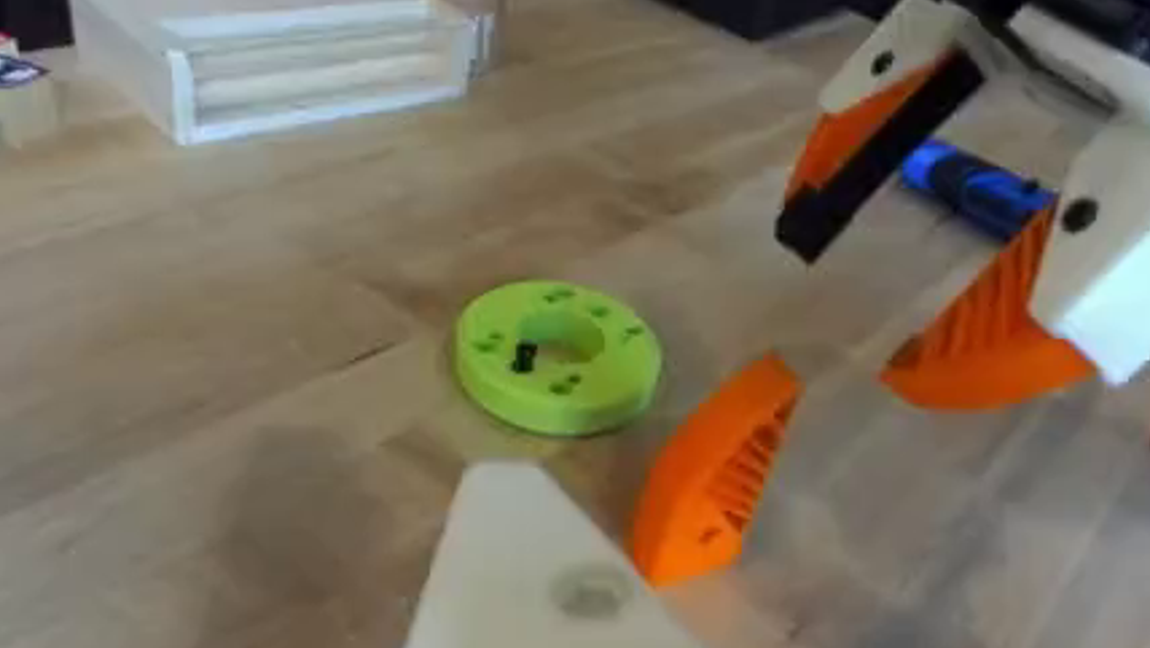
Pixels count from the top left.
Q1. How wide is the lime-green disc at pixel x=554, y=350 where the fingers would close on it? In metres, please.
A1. 0.088

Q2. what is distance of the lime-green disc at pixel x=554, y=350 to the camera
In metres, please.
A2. 0.446

